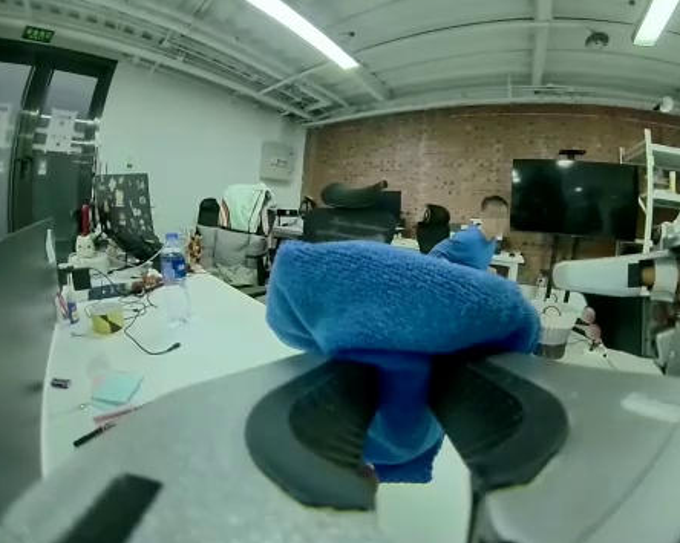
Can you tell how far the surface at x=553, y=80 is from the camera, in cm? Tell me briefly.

The surface at x=553, y=80 has a depth from the camera of 138.5 cm.

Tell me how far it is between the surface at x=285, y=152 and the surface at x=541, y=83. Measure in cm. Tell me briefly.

distance from the surface at x=285, y=152 to the surface at x=541, y=83 is roughly 385.1 cm

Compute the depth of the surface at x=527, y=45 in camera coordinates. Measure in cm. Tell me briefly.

The depth of the surface at x=527, y=45 is 108.7 cm.

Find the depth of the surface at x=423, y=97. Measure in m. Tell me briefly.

Measured from the camera, the surface at x=423, y=97 is 2.329 m away.

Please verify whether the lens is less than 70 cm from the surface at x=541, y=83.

no

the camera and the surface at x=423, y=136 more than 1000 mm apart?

yes

